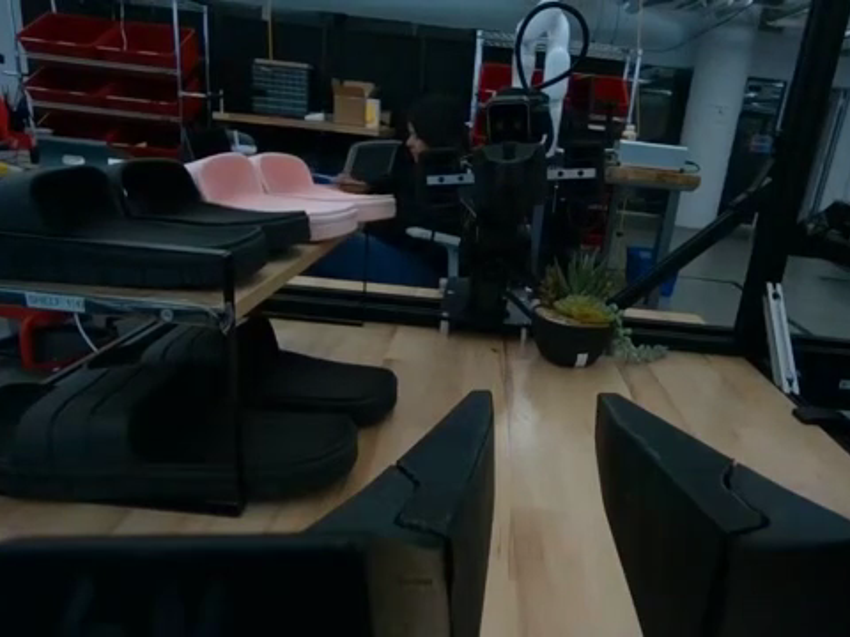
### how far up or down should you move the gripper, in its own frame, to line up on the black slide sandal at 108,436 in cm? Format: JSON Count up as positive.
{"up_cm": -13.9}

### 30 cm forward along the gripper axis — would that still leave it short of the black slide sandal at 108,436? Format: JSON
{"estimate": false}

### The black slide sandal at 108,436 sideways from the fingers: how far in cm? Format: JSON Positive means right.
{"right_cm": -26.0}

